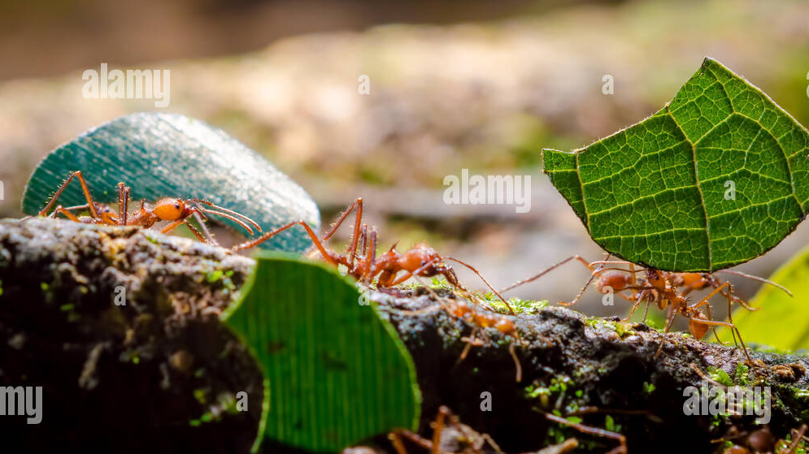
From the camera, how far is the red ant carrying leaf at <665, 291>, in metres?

0.064 metres.

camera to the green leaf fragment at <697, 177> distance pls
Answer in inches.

2.2 inches.

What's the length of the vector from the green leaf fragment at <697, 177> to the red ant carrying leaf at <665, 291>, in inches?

0.4 inches.

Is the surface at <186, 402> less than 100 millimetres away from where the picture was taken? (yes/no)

Yes.

